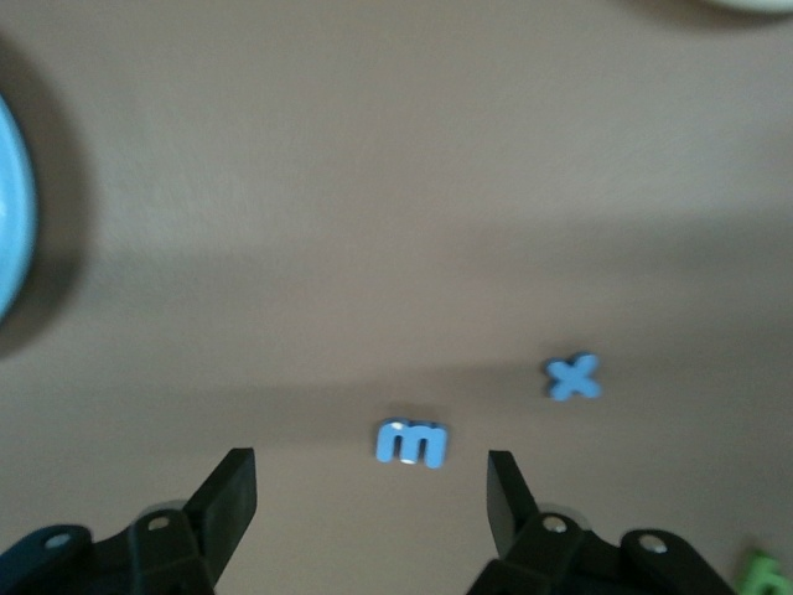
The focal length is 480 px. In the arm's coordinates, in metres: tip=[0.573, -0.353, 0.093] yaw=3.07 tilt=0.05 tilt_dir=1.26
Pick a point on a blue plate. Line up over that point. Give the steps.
Blue plate: pixel (17, 191)
Where the gripper would land: (384, 390)
Offset right in the image ≈ -0.166 m
Offset up in the image ≈ 0.109 m
Image right, in the arm's axes = (cos(yaw), sin(yaw)) = (cos(3.07), sin(3.07)) = (-0.997, 0.072)
Image up, in the arm's axes = (-sin(yaw), cos(yaw)) = (-0.072, -0.997)
Move = offset right × image right + offset up × image up = -0.166 × (-0.997, 0.072) + 0.109 × (-0.072, -0.997) = (0.158, -0.121) m
Target = tip + move = (0.573, -0.353) + (0.158, -0.121) = (0.731, -0.474) m
Length of the move = √(0.158² + (-0.121)²) = 0.199 m
Lined up already (within 0.02 m)? 0.199 ≥ 0.02, so no
